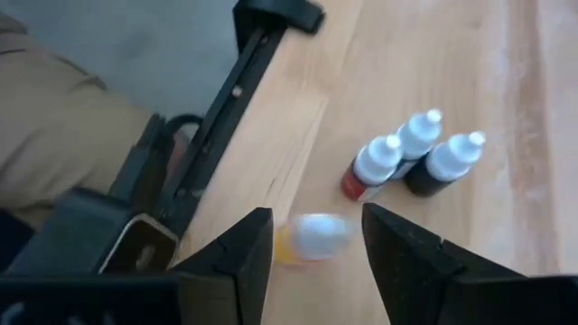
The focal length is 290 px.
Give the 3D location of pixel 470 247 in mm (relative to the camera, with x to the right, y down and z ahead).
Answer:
(93, 43, 149)

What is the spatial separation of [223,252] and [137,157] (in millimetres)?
65

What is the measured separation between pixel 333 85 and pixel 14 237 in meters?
0.41

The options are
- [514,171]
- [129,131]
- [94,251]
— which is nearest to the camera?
[94,251]

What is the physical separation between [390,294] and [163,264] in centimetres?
8.7

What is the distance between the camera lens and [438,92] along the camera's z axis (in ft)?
0.64

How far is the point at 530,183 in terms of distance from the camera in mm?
169

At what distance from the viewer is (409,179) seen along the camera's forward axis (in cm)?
15.7

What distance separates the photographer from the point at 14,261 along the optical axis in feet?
0.26

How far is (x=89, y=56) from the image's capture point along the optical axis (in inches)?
48.01

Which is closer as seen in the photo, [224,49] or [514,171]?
[514,171]

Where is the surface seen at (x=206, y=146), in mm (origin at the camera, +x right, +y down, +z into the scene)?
(-46, -9, 160)

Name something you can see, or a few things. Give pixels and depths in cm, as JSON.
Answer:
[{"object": "tan sleeve", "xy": [54, 135], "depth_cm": 37.0}]

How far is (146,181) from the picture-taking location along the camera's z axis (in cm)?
11.0

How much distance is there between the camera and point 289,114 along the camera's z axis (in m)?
0.17

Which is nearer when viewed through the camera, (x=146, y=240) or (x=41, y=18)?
(x=146, y=240)

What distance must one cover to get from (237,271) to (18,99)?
1.460ft

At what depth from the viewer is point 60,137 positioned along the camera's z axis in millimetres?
372
